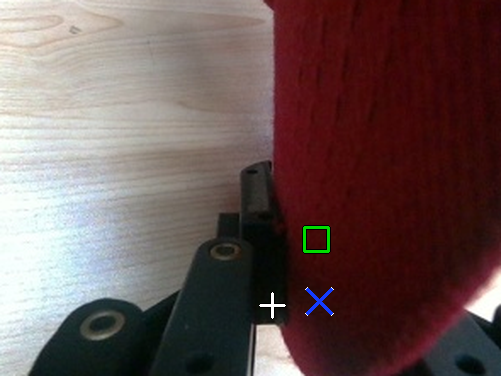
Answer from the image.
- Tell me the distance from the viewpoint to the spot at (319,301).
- 76 mm
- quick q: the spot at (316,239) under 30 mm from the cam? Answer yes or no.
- no
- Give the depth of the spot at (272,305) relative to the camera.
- 90 mm
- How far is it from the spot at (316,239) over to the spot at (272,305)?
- 26 mm
